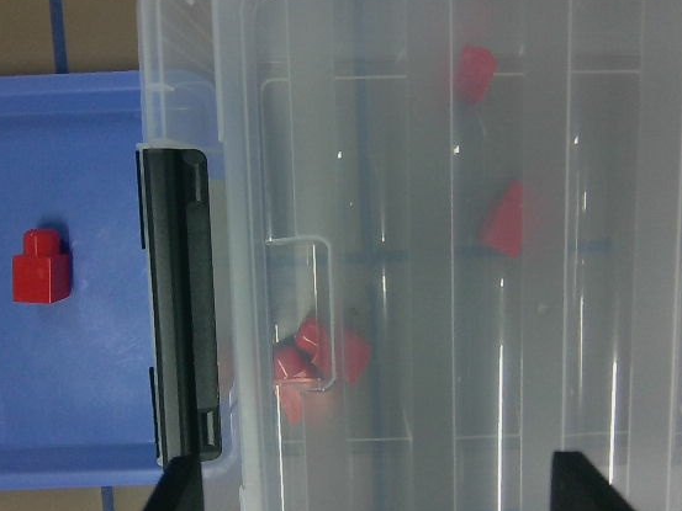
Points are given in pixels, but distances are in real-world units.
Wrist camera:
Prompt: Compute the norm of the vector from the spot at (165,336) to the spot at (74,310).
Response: 21.5 cm

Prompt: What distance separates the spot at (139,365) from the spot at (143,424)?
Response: 5.3 cm

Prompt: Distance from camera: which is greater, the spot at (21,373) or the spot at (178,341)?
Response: the spot at (21,373)

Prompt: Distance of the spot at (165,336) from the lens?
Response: 30.9 cm

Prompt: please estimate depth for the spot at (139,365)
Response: 48.6 cm

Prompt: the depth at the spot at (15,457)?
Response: 48.5 cm

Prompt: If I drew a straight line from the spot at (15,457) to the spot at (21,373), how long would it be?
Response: 7.3 cm

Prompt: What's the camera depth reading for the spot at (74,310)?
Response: 48.0 cm

